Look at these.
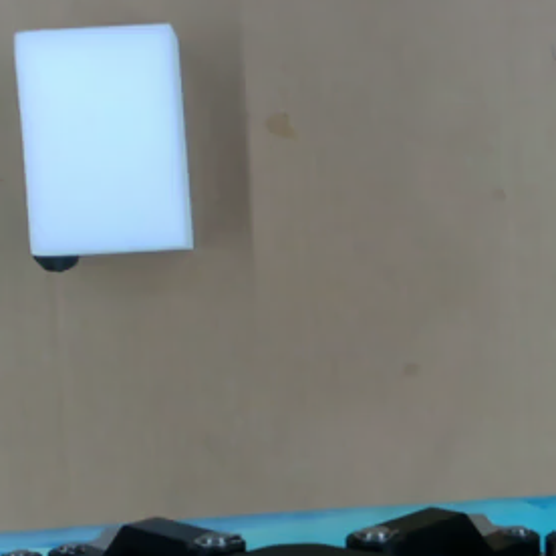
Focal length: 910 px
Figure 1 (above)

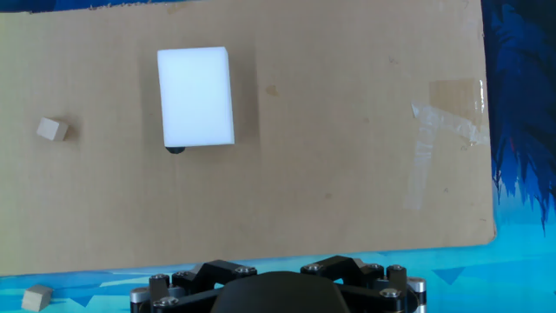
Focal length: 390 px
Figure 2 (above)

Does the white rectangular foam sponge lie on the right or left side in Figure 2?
left
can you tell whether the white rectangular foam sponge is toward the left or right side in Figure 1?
left
